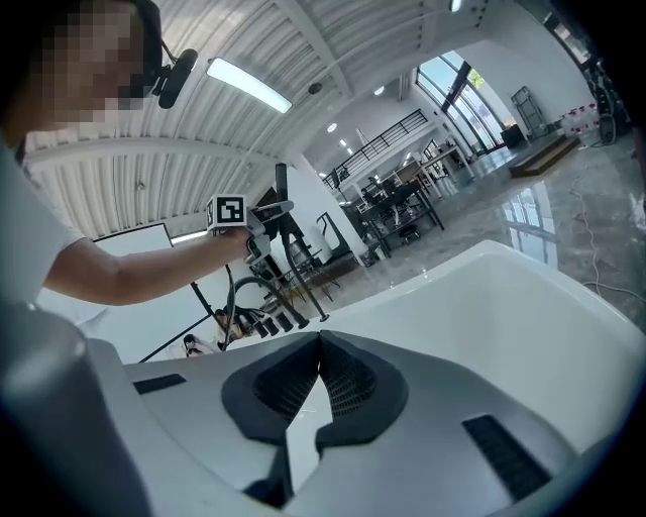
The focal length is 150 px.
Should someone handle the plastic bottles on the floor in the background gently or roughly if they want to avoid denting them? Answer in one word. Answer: Gently
Tell me how far into the scene the spot at column 258, row 132 sits, measured from the camera. (Unit: metres) Format: JSON Answer: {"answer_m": 2.05}
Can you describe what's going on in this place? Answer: A person in a light short-sleeved top is reaching out with one arm beside a white, tub-like basin in a bright, open indoor space. Behind them are desks, an upper level with a railing and tall windows, all under a ribbed white ceiling. A dark gripper with a pale gap between its jaws fills the bottom of the view.
What's the z-distance of the spot at column 307, row 206 from the camera? (Unit: metres) Format: JSON Answer: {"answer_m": 3.81}
camera to the spot at column 321, row 245 distance pls
(Unit: metres) Format: JSON Answer: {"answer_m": 3.65}
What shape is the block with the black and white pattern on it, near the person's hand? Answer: It is shaped like a cube, with a square pattern on its face.
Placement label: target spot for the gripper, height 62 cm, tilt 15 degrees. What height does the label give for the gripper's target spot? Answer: The label gives a height of 62 cm.
For the black tap fittings at column 266, row 322 and the spot at column 339, row 301, whose distance to the camera is larger? Format: JSON Answer: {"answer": "spot at column 339, row 301"}
